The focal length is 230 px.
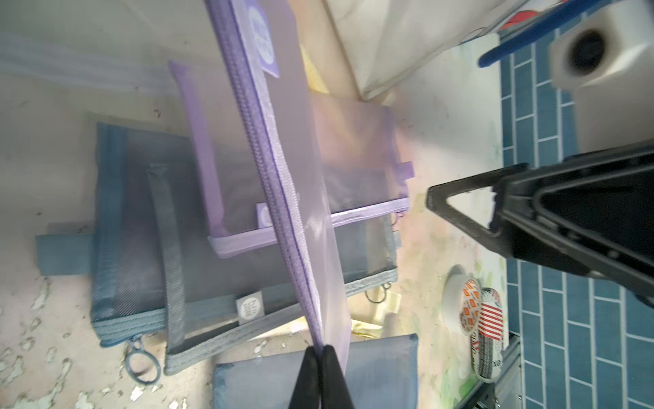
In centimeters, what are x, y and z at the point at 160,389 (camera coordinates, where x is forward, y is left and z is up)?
(15.7, 10.9, -10.8)

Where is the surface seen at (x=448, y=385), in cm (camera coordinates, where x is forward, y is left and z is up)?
(39.1, -22.0, -26.6)

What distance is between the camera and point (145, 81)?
15.2 centimetres

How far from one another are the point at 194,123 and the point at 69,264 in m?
0.109

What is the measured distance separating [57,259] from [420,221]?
0.370m

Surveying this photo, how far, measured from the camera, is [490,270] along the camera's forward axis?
1.685ft

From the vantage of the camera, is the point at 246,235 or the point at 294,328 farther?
the point at 294,328

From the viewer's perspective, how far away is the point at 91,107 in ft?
0.449

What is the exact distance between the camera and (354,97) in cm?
26.4

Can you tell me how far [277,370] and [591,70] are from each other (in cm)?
27.7

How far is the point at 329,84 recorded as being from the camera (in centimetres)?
24.2

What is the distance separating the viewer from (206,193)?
162mm

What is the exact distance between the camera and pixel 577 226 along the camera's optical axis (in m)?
0.123

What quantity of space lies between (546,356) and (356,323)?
0.666 m

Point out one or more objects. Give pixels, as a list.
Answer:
- purple pencil pouch [293, 160]

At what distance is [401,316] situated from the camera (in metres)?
0.313

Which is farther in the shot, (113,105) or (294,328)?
(294,328)

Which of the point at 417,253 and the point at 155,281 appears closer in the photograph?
the point at 155,281
